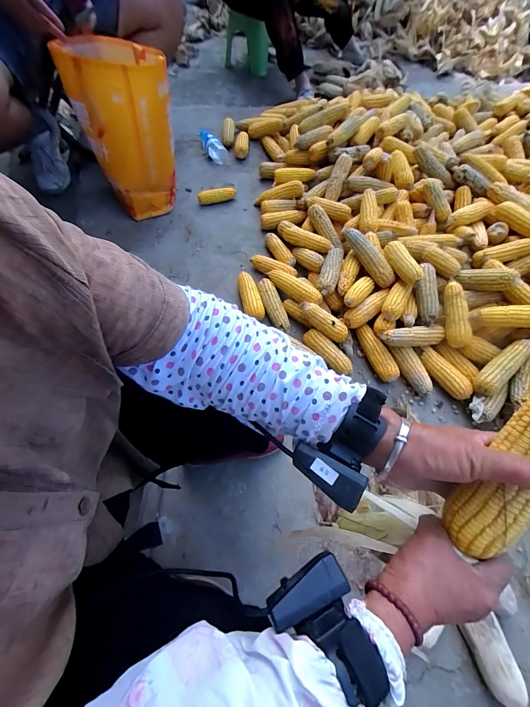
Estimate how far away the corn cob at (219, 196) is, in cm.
112.2
